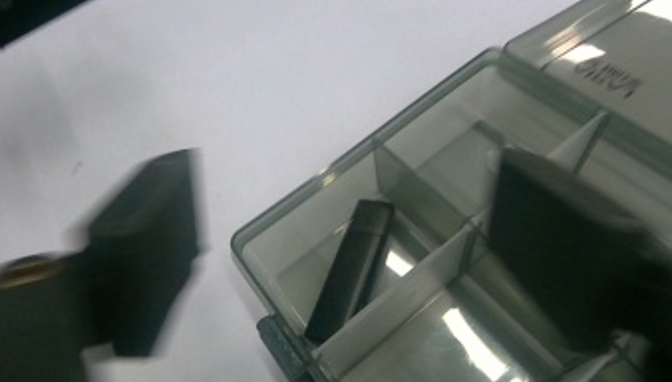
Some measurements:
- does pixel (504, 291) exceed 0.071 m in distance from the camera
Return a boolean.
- True
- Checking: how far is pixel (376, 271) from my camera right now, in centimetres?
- About 16.1 cm
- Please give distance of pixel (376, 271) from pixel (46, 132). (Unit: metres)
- About 0.221 m
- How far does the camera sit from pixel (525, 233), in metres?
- About 0.093 m
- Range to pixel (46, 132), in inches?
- About 9.9 in
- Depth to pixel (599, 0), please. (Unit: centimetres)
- About 23.0 cm
